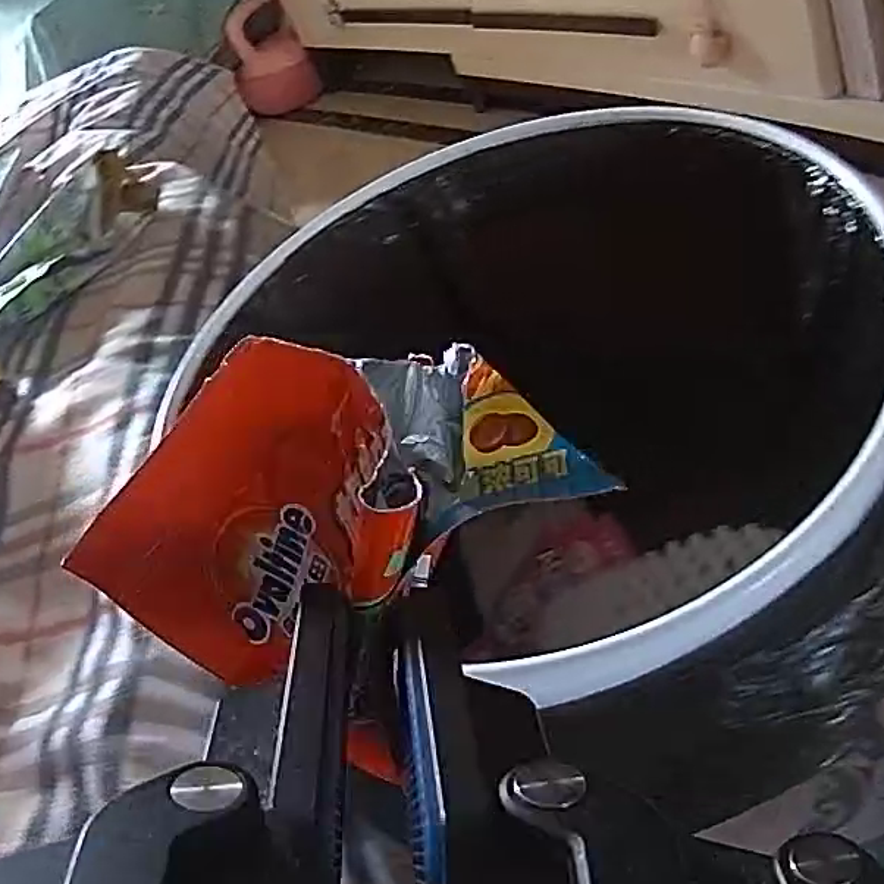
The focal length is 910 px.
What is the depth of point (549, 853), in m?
0.071
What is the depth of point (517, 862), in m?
0.072
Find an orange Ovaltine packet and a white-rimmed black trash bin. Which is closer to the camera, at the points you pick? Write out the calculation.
Orange Ovaltine packet: at (248, 505), depth ≈ 12.8 cm
White-rimmed black trash bin: at (689, 287), depth ≈ 28.2 cm
Comparison: 12.8 < 28.2
Closer: orange Ovaltine packet
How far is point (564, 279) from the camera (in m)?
0.308
